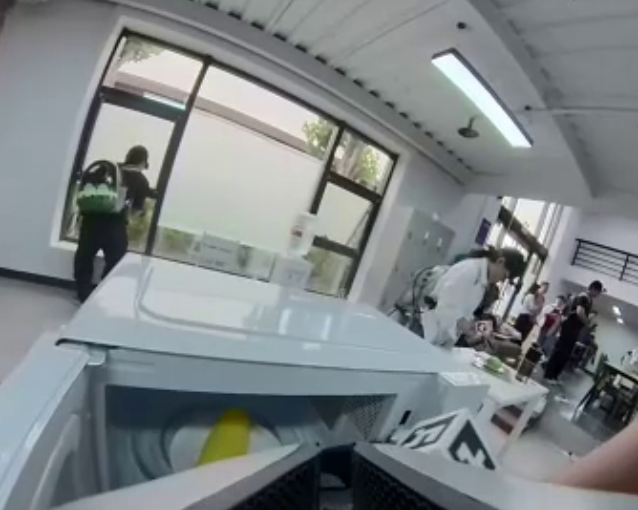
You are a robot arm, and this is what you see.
**How far does the camera sit from the point at <167, 149>? (Unit: meters) Answer in JSON.**
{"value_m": 2.88}

**Is the point at <486, 169> more remote from the camera than the point at <354, 86>? Answer in JSON.**
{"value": true}

**How far off is the point at <293, 381> from whoever took this picture? (Unit: meters) Answer in JSON.**
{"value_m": 0.22}

